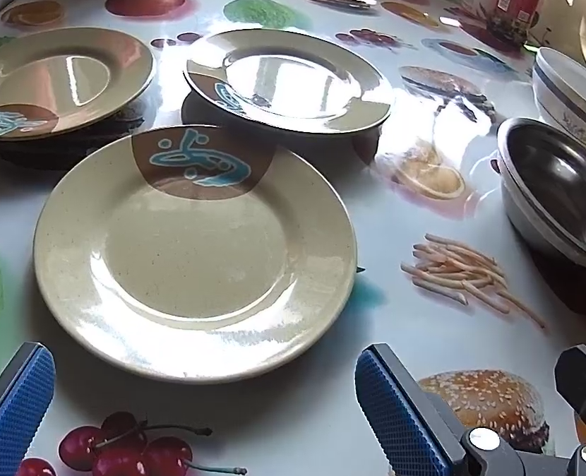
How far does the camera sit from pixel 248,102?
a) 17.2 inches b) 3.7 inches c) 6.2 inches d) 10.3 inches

d) 10.3 inches

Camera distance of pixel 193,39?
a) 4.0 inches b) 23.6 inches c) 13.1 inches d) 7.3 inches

c) 13.1 inches

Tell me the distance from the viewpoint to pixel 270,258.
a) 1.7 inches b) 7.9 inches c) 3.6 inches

b) 7.9 inches

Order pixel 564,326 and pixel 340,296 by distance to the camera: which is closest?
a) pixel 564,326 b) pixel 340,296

b) pixel 340,296

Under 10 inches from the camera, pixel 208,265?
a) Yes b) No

a) Yes

